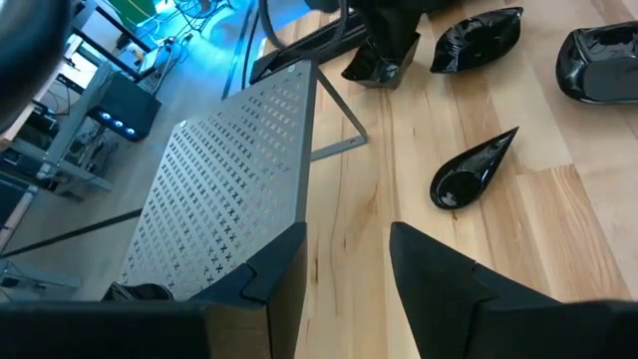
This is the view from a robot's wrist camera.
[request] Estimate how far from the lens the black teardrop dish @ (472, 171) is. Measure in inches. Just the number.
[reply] 11.8
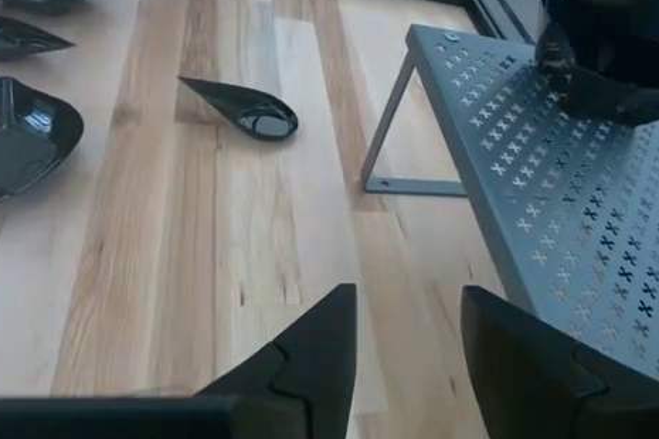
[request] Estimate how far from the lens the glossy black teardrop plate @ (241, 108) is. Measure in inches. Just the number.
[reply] 14.8
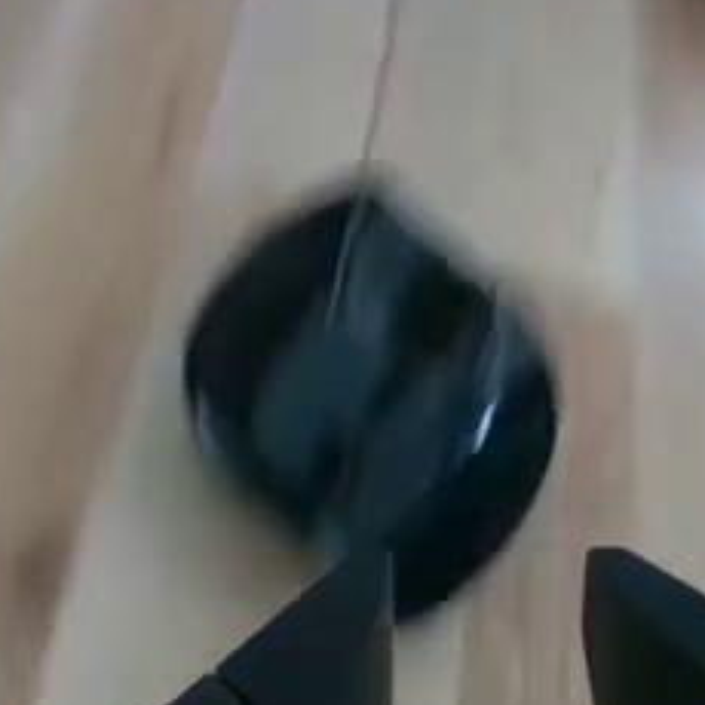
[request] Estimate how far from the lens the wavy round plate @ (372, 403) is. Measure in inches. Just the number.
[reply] 8.0
